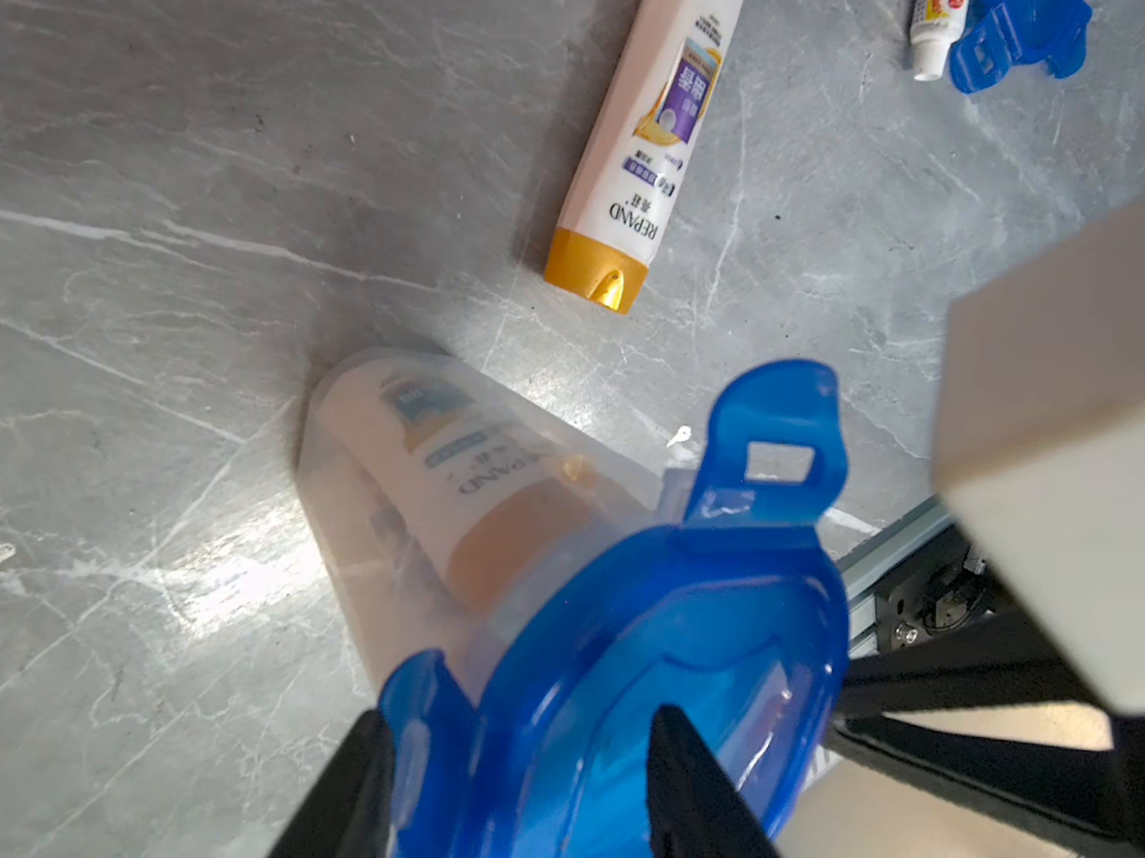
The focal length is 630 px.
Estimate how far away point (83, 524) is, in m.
0.190
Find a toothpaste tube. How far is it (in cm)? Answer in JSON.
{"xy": [940, 10], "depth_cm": 27.0}
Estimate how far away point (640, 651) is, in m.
0.094
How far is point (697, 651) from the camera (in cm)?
10.2
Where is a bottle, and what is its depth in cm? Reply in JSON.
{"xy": [659, 96], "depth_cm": 20.8}
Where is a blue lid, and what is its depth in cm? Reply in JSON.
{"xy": [703, 619], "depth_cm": 9.9}
